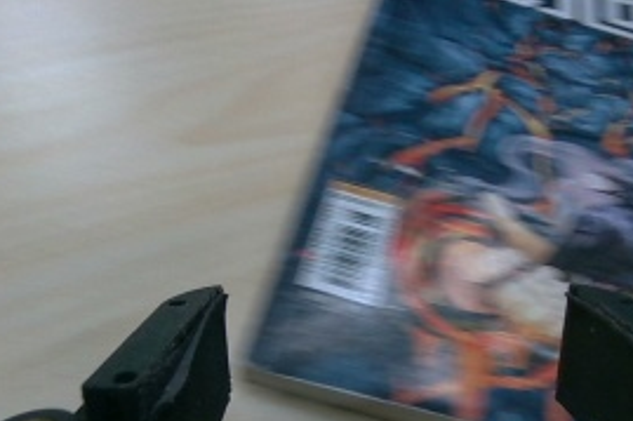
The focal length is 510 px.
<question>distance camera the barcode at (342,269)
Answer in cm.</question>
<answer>approx. 14.6cm</answer>
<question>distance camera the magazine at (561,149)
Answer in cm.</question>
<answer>approx. 19.0cm</answer>
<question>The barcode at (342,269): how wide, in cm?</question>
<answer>approx. 2.3cm</answer>
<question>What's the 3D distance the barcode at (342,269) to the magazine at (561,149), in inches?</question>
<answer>approx. 4.0in</answer>
